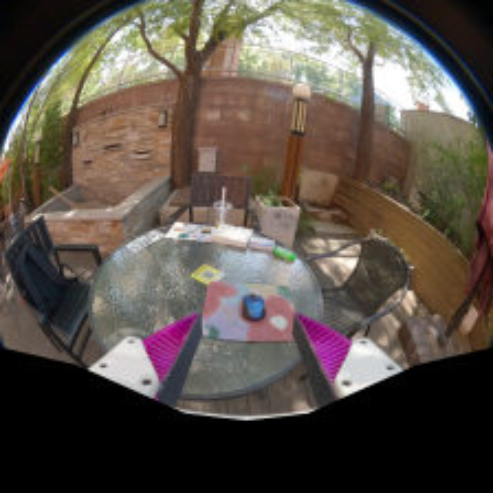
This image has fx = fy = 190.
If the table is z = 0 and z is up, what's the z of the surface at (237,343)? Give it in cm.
0.0
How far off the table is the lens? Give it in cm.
41.1
